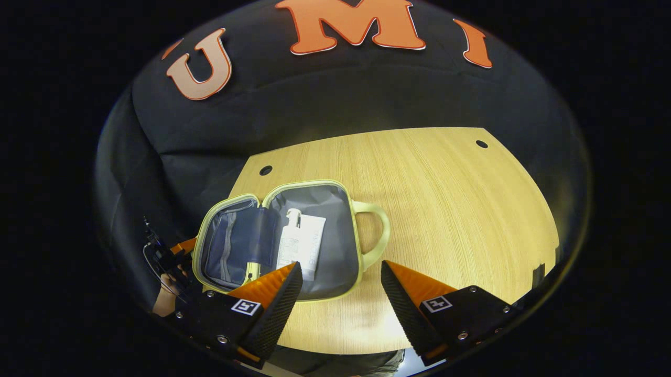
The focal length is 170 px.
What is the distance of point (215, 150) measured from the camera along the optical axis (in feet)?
1.84

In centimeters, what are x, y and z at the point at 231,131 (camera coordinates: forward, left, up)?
(49.9, 39.0, 26.1)

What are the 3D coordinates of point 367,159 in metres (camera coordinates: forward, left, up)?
(0.521, -0.098, 0.122)

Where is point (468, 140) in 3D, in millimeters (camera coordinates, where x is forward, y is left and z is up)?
(497, -534, 242)

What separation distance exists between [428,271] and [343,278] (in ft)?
0.57

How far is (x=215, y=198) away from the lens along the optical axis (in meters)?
0.67

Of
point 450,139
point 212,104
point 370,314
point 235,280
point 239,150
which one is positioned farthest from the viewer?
point 239,150

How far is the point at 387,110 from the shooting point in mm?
495

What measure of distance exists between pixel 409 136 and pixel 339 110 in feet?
0.92

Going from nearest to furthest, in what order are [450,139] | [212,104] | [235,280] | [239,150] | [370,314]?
[370,314] < [235,280] < [212,104] < [450,139] < [239,150]

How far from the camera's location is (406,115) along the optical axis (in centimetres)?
50.7

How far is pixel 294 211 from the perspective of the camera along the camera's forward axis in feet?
1.28

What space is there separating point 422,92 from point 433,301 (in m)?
0.60

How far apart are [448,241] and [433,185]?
0.602ft

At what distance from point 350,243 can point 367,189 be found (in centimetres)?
18.4

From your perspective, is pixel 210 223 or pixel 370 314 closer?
pixel 370 314

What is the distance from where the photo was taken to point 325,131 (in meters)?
0.57

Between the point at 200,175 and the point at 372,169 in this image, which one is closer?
the point at 372,169

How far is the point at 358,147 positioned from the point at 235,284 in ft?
1.92

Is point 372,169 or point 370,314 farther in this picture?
point 372,169

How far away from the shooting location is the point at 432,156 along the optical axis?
18.91 inches

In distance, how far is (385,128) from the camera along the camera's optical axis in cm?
57.2

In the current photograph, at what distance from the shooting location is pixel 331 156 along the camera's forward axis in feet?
1.84
